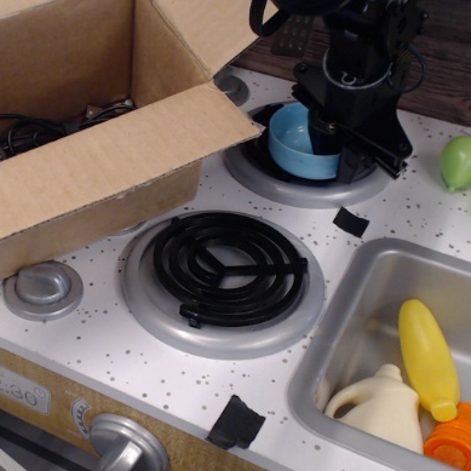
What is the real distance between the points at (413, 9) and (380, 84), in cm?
5.1
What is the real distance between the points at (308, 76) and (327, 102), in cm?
2.9
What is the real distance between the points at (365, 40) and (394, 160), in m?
0.097
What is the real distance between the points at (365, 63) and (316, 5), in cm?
11.1
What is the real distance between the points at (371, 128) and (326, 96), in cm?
3.6
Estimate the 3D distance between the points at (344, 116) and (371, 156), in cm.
3.7
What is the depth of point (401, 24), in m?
0.413
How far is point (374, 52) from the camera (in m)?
0.421
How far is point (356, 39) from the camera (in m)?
0.417
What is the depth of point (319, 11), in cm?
33.2
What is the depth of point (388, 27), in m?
0.393
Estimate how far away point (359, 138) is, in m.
0.500
